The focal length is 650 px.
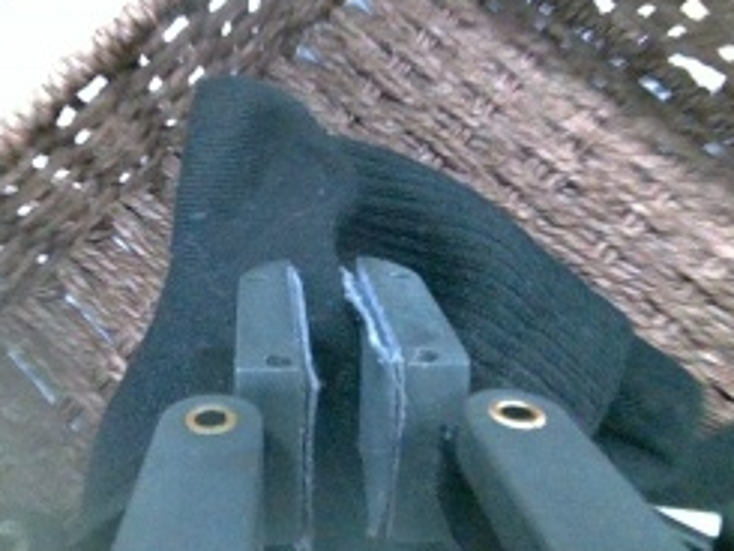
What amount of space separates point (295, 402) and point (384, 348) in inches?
0.59

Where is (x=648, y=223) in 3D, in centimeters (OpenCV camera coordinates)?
(7.6, -1.4, 19.2)

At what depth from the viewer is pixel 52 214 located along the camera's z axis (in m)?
0.155

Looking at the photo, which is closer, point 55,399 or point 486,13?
point 55,399

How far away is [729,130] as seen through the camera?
196mm

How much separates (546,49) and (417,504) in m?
0.162

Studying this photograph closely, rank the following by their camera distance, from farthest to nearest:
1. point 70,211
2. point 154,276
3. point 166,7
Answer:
1. point 154,276
2. point 70,211
3. point 166,7

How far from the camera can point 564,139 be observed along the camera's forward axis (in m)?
0.197

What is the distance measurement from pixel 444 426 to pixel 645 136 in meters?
0.148

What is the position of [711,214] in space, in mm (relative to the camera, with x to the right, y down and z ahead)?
(92, -17, 193)

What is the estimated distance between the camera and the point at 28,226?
14.9 centimetres

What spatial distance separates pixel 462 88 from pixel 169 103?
88 mm

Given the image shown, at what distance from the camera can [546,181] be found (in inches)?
7.60

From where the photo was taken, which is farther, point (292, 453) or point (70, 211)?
point (70, 211)

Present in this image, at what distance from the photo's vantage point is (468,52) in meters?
0.203

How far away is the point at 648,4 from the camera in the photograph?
0.187 meters

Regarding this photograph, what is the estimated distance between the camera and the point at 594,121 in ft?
0.651

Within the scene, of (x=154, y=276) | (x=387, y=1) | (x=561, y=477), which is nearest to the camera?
(x=561, y=477)

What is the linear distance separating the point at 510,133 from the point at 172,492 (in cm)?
16.3

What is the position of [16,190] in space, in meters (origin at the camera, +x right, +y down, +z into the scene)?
(-0.079, -0.019, 0.137)

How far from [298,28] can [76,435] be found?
135mm

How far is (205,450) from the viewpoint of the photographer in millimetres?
65

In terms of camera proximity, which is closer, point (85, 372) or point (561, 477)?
point (561, 477)
